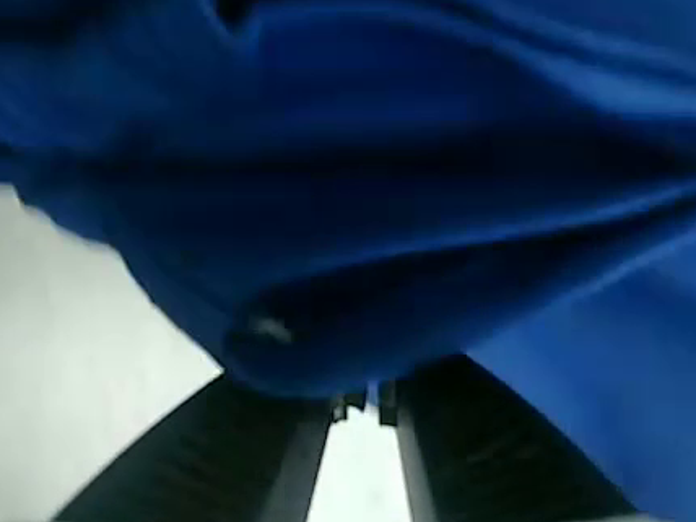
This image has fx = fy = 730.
- Which of the spot at pixel (x=145, y=93) and the spot at pixel (x=400, y=491) is at the front, depth-wise?
- Should be the spot at pixel (x=145, y=93).
- Which of the spot at pixel (x=4, y=288) and the spot at pixel (x=280, y=369) is at the front, depth-wise?
- Should be the spot at pixel (x=280, y=369).
- Which of the spot at pixel (x=62, y=275) and the spot at pixel (x=111, y=4) is at the front, depth-wise?
- Should be the spot at pixel (x=111, y=4).
- Camera-to-spot at pixel (x=64, y=88) range in millimeters?
- Close to 121 mm.
- The spot at pixel (x=64, y=88) from the spot at pixel (x=280, y=369), distance in millimeters?
- ~57 mm
- Now find how far the spot at pixel (x=400, y=491) is from the spot at pixel (x=111, y=4). Answer in millimeters.
- I get 117 mm.
